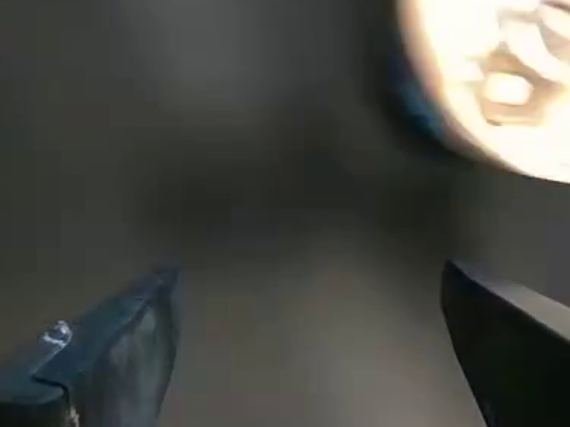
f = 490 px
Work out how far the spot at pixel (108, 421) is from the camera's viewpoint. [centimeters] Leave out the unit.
6.9
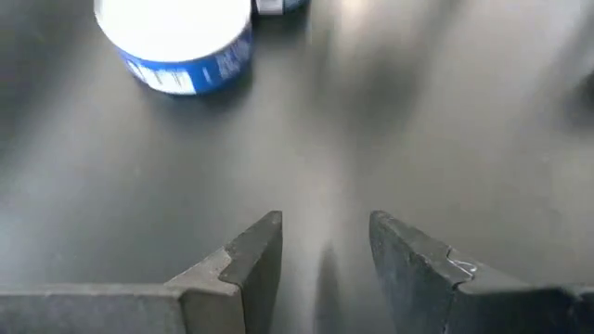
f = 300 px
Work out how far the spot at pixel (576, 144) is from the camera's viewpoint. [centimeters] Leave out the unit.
20.0
